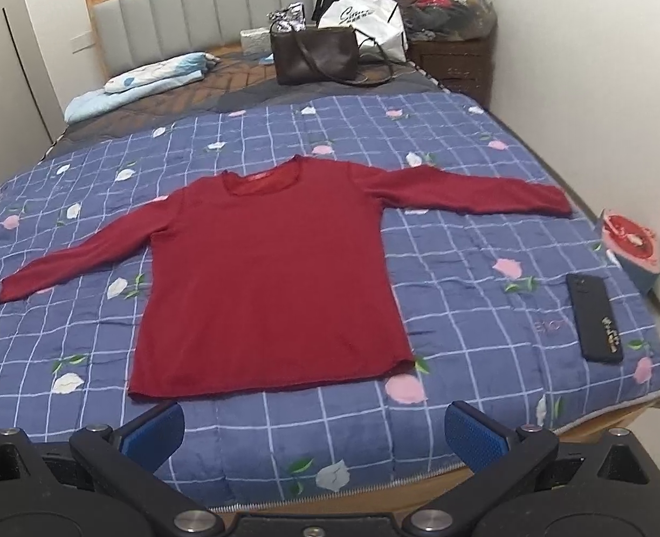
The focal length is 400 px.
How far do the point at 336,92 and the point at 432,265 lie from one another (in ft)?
2.736

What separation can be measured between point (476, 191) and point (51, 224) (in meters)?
0.950

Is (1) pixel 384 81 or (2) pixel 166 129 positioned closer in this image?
(2) pixel 166 129

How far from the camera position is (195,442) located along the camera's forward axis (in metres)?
0.440

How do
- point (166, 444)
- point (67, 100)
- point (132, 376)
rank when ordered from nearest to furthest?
point (166, 444) → point (132, 376) → point (67, 100)

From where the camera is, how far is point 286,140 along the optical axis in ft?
3.059

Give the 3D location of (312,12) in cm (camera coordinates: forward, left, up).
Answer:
(171.4, 7.4, 128.4)

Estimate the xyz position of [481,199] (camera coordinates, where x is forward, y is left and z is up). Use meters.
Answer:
(0.726, -0.290, 0.136)

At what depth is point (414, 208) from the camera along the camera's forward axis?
28.38 inches

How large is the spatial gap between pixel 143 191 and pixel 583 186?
1.691m

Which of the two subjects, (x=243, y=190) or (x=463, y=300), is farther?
(x=243, y=190)

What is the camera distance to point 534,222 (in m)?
0.681

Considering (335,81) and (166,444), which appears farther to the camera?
(335,81)

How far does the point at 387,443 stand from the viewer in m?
0.439

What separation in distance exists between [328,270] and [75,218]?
24.85 inches

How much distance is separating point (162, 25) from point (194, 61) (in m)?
0.521

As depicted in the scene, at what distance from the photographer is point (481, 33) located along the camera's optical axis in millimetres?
1812

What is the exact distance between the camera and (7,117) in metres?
1.427

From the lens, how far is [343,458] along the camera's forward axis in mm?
432

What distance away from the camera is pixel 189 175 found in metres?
0.859

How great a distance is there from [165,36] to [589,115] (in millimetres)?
1997

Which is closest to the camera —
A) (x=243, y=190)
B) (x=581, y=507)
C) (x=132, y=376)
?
(x=581, y=507)

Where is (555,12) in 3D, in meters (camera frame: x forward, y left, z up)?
(1.317, -1.002, 1.168)
